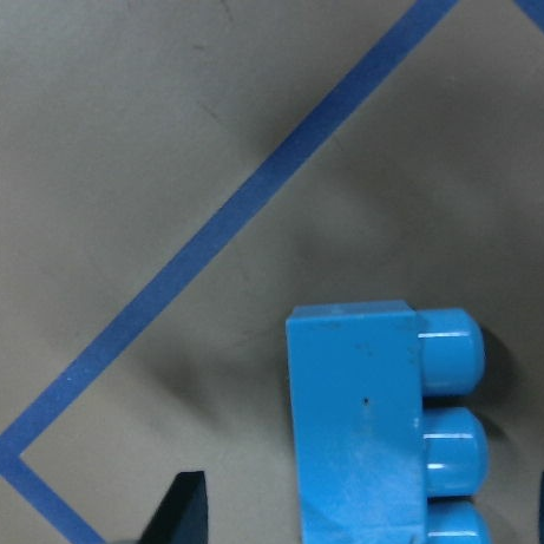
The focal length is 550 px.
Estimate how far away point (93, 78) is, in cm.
18.3
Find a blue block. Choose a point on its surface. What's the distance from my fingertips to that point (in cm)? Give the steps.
Where the fingertips would meet: at (377, 481), depth ≈ 16.0 cm
Blue block: at (377, 454), depth ≈ 15.9 cm
Forward = object depth - fingertip depth = 15.9 - 16.0 = -0.1 cm
Right of the fingertips ≈ 0.0 cm
Down from the fingertips ≈ -0.8 cm
Total distance = sqrt(forward^2 + right^2 + down^2) = sqrt((-0.1)^2 + 0.0^2 + (-0.8)^2) = 0.8 cm
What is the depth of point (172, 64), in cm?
18.1
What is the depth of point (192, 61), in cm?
18.1
